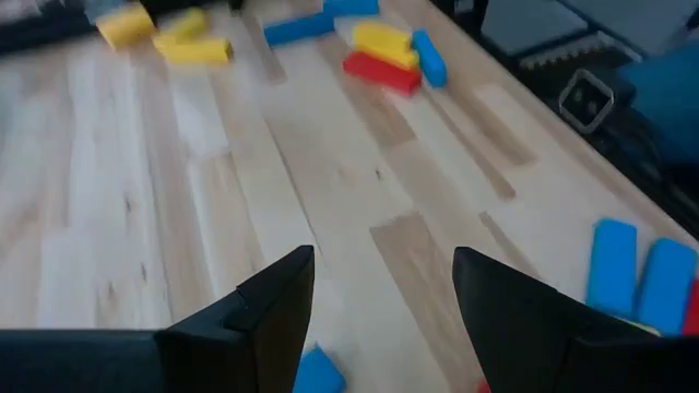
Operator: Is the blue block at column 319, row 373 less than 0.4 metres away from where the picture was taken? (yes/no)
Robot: yes
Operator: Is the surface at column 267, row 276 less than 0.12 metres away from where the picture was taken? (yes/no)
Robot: yes
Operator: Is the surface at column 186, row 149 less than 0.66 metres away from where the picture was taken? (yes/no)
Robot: yes
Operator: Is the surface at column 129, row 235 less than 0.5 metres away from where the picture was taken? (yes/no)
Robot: yes
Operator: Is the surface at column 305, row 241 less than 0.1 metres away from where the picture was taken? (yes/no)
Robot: no
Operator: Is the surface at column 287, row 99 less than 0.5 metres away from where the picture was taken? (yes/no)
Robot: yes
